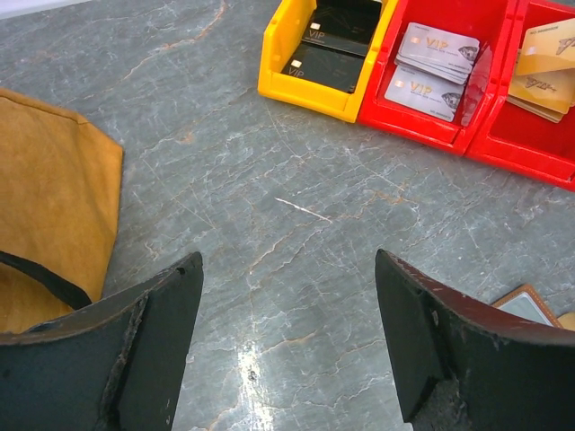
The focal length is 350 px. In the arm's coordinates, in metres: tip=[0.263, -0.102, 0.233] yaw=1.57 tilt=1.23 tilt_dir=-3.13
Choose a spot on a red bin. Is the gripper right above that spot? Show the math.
Red bin: at (488, 20)
Where the gripper would land: (298, 313)
Offset right in the image: about 0.225 m
Offset up in the image: about 0.318 m
Image right, in the arm's axes = (cos(yaw), sin(yaw)) = (cos(1.57), sin(1.57)) = (0.001, 1.000)
Image up, in the arm's axes = (-sin(yaw), cos(yaw)) = (-1.000, 0.001)
Move = offset right * image right + offset up * image up = 0.225 * (0.001, 1.000) + 0.318 * (-1.000, 0.001) = (-0.318, 0.225) m
Goal = tip + move = (0.263, -0.102) + (-0.318, 0.225) = (-0.055, 0.123) m
Length of the move = sqrt((-0.318)^2 + 0.225^2) = 0.390 m
Lined up (within 0.02 m)? 0.390 >= 0.02, so no
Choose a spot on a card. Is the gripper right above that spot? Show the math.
Card: at (548, 51)
Where the gripper would land: (298, 313)
Offset right in the image: about 0.277 m
Offset up in the image: about 0.266 m
Image right, in the arm's axes = (cos(yaw), sin(yaw)) = (cos(1.57), sin(1.57)) = (0.001, 1.000)
Image up, in the arm's axes = (-sin(yaw), cos(yaw)) = (-1.000, 0.001)
Move = offset right * image right + offset up * image up = 0.277 * (0.001, 1.000) + 0.266 * (-1.000, 0.001) = (-0.266, 0.277) m
Goal = tip + move = (0.263, -0.102) + (-0.266, 0.277) = (-0.003, 0.175) m
Length of the move = sqrt((-0.266)^2 + 0.277^2) = 0.384 m
Lined up (within 0.02 m)? 0.384 >= 0.02, so no
